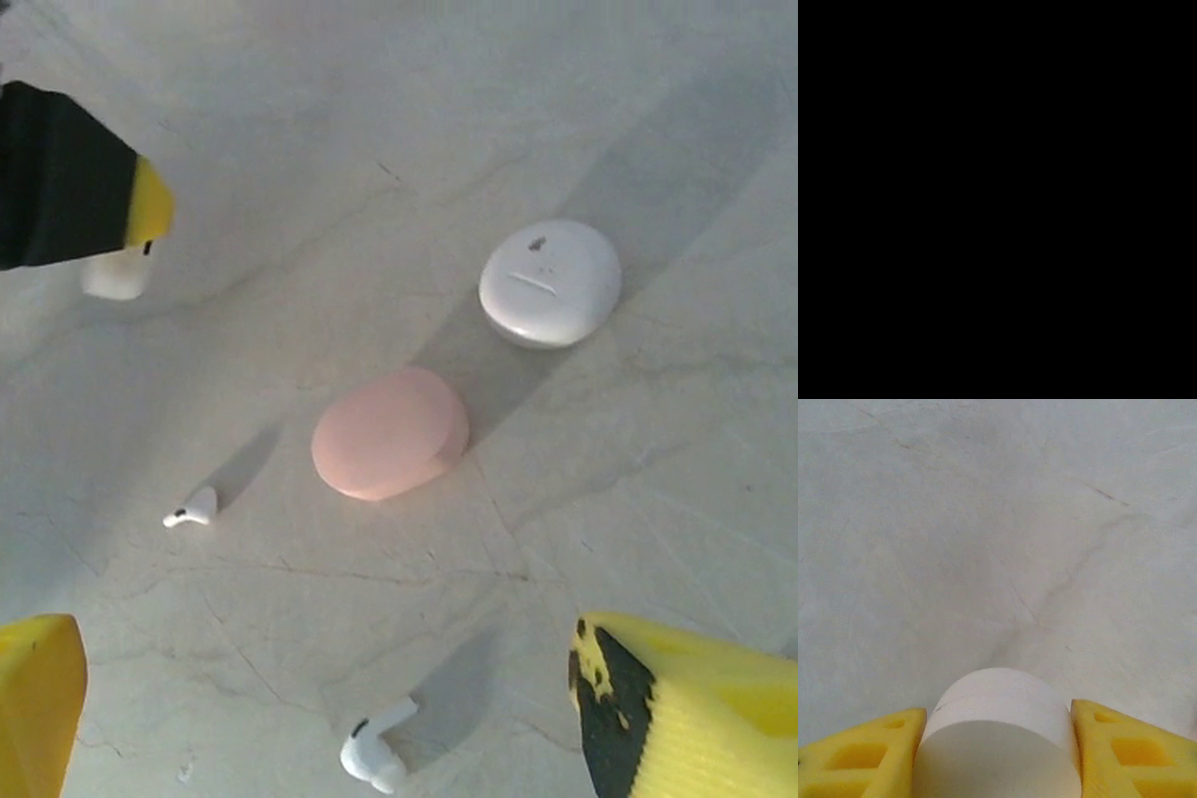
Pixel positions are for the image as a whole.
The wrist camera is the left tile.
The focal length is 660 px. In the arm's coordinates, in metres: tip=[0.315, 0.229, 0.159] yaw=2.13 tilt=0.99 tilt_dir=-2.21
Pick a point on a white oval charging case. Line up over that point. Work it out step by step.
White oval charging case: at (550, 283)
Going straight down, the gripper lands at: (547, 673)
Error right in the image ≈ 0.026 m
Error up in the image ≈ 0.126 m
Image right, in the arm's axes = (cos(yaw), sin(yaw)) = (cos(2.13), sin(2.13)) = (-0.531, 0.848)
Image up, in the arm's axes = (-sin(yaw), cos(yaw)) = (-0.848, -0.531)
Move = error right · image right + error up · image up = 0.026 · (-0.531, 0.848) + 0.126 · (-0.848, -0.531) = (-0.121, -0.045) m
Target = tip + move = (0.315, 0.229) + (-0.121, -0.045) = (0.194, 0.184) m
Length of the move = √((-0.121)² + (-0.045)²) = 0.129 m
Lined up already (within 0.02 m)? 0.129 ≥ 0.02, so no
